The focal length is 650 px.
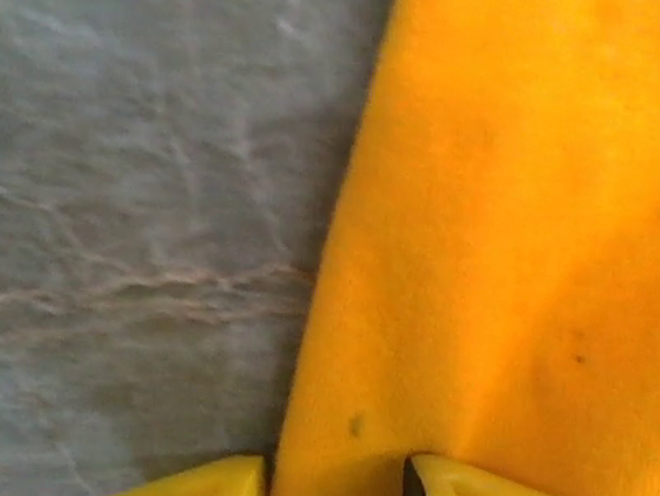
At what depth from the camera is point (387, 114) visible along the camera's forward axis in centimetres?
7.1

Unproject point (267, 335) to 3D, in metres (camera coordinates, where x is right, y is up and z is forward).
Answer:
(-0.008, -0.011, 0.083)

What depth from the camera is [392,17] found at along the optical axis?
67 millimetres

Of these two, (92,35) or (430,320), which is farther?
(430,320)

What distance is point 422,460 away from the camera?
0.285 feet

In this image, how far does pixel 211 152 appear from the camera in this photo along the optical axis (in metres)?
0.069

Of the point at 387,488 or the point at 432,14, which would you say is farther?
the point at 387,488

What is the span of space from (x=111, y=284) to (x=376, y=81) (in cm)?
3.8

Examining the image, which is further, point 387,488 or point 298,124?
point 387,488

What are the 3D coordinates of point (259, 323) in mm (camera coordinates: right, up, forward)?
(-9, -10, 81)

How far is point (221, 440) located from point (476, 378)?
3.6 cm

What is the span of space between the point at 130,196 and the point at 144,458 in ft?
0.128

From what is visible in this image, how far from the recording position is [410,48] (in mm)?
68

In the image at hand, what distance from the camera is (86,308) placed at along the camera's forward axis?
75mm

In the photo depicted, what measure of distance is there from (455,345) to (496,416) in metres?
0.015

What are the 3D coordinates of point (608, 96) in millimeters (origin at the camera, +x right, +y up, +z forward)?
(33, 18, 76)

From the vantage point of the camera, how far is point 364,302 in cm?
8.0

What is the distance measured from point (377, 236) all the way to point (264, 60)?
2.4 centimetres

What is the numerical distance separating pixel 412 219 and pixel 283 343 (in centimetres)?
2.3

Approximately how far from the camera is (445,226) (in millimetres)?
77

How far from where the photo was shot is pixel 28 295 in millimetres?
73
